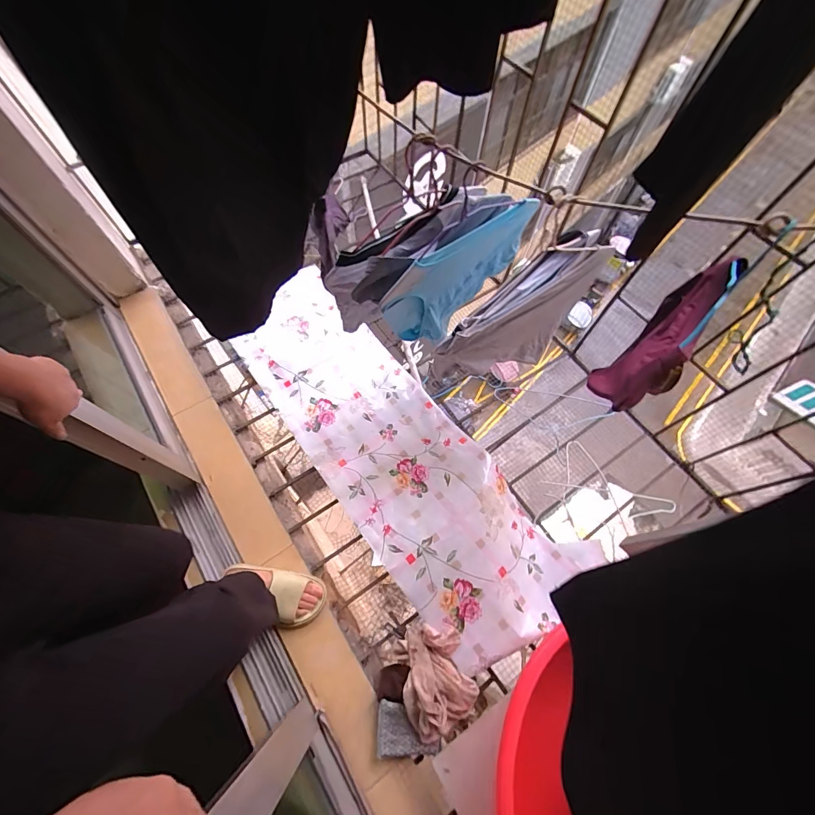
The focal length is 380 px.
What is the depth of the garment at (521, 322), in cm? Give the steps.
Edges: (457, 379), (607, 245)
Real size ≈ 43.3 cm
Size in the image = sqrt((607 - 457)^2 + (379 - 245)^2) = 201 px
Depth = focal length * real size / size in the image = 380 * 43.3 / 201 = 81.9 cm
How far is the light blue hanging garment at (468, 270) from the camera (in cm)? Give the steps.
Edges: (528, 198), (401, 340)
Real size ≈ 42.4 cm
Size in the image = sqrt((528 - 401)^2 + (340 - 198)^2) = 191 px
Depth = focal length * real size / size in the image = 380 * 42.4 / 191 = 84.4 cm
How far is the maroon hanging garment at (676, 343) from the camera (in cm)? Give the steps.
Edges: (608, 401), (748, 261)
Real size ≈ 35.1 cm
Size in the image = sqrt((748 - 608)^2 + (401 - 261)^2) = 198 px
Depth = focal length * real size / size in the image = 380 * 35.1 / 198 = 67.4 cm
